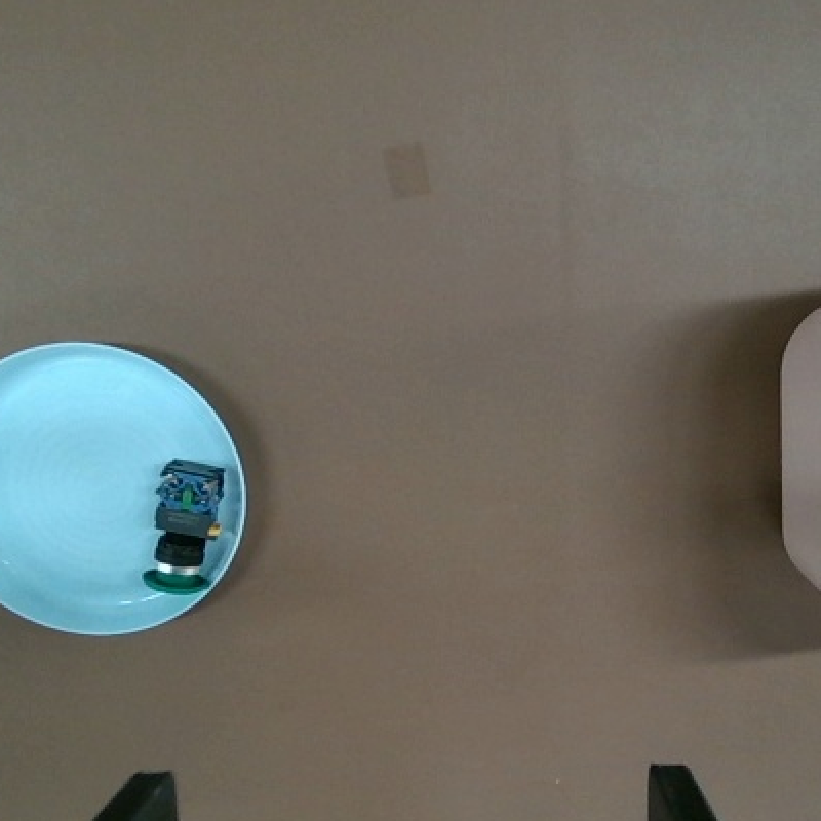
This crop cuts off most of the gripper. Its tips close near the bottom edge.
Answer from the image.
Operator: Please give the horizontal and the vertical move that line up the jaws with the light-blue plate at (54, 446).
Robot: Left: 0.245 m / up: 0.055 m.
Operator: How far into the scene is the light-blue plate, counting from the camera?
Robot: About 0.486 m.
